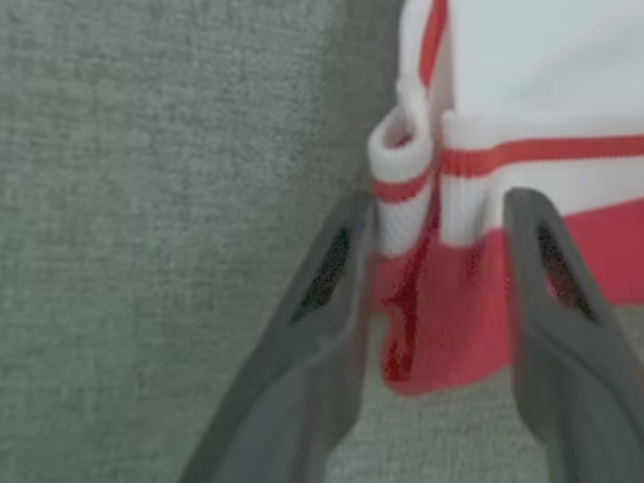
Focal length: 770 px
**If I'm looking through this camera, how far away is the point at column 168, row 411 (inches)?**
~4.1 inches

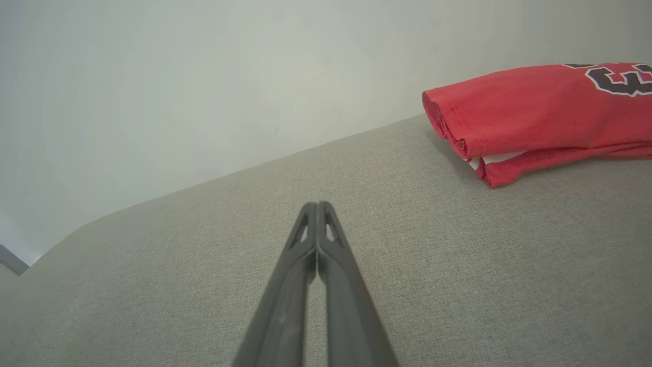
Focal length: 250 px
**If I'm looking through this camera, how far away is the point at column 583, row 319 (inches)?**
~4.8 inches

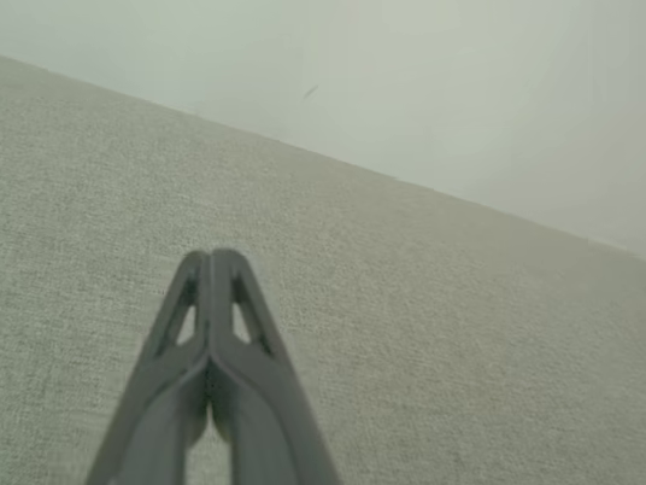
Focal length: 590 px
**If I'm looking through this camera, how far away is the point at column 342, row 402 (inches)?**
~9.8 inches

